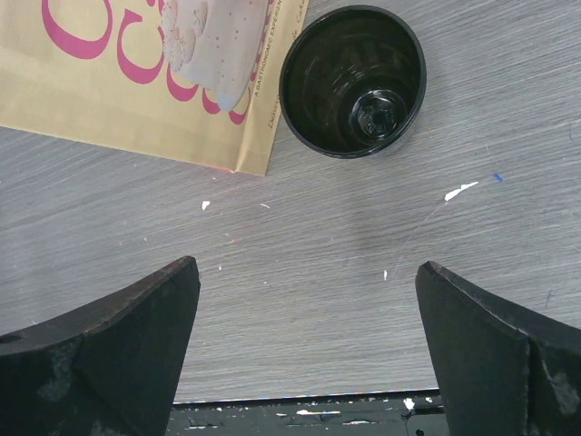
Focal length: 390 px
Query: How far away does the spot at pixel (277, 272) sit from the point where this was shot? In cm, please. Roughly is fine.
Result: 36
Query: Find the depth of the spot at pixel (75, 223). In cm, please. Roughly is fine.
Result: 46
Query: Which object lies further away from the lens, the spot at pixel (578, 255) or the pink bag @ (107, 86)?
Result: spot at pixel (578, 255)
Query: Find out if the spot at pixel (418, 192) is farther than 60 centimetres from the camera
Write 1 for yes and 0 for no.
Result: 0
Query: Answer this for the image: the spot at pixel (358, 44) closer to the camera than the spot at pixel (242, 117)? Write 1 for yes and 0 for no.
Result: 1
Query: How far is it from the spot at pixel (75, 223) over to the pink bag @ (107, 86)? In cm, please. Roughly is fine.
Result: 33
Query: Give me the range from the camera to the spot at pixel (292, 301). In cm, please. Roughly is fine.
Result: 35
